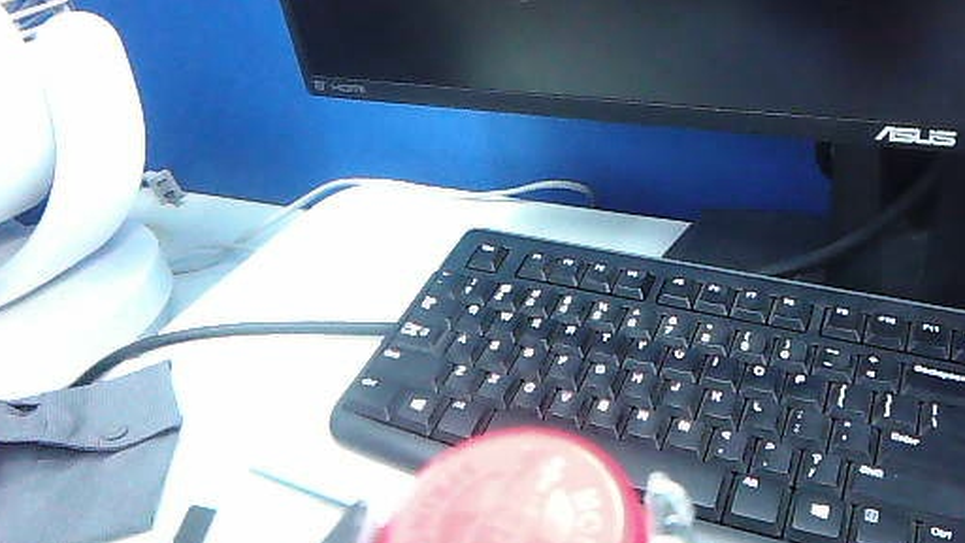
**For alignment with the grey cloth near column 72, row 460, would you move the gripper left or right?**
Left

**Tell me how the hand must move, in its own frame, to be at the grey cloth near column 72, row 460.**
24.1 centimeters to the left, 24.6 centimeters down, 20.9 centimeters forward

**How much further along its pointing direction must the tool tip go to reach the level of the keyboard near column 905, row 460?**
17.7 centimeters

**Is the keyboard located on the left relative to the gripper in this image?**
No

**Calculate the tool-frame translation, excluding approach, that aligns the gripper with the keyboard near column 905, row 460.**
13.2 centimeters to the right, 19.9 centimeters down

